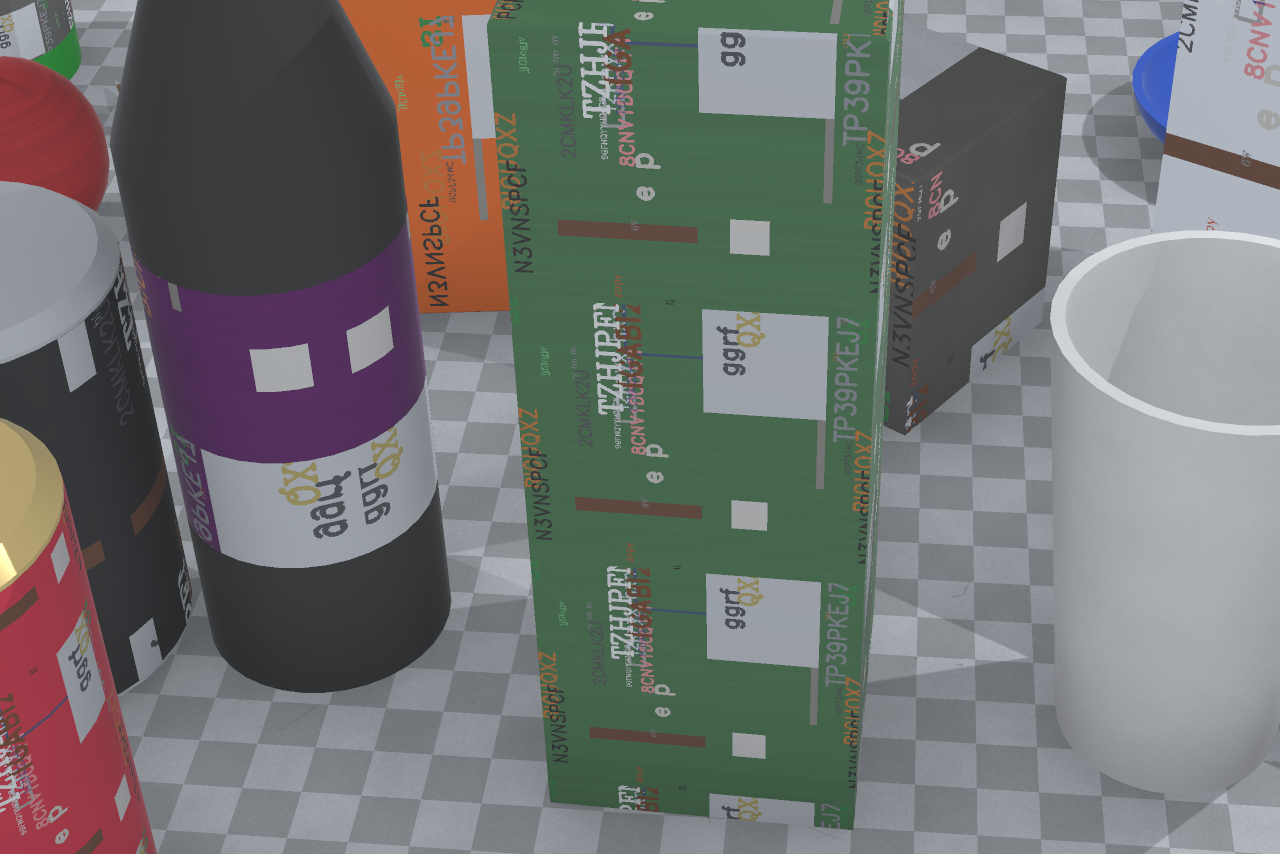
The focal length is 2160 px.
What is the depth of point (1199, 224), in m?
0.57
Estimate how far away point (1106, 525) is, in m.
0.44
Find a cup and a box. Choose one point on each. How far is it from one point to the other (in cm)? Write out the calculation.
Cup: pixel (1168, 508), depth ~ 42.6 cm
Box: pixel (700, 387), depth ~ 40.8 cm
Gap in the image plane ~ 9.5 cm
Depth gap = 42.6 - 40.8 = 1.8 cm
Distance = sqrt(gap in the image plane**2 + depth gap**2) = sqrt(9.5**2 + 1.8**2) = 9.7 cm
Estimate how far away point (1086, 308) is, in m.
0.46
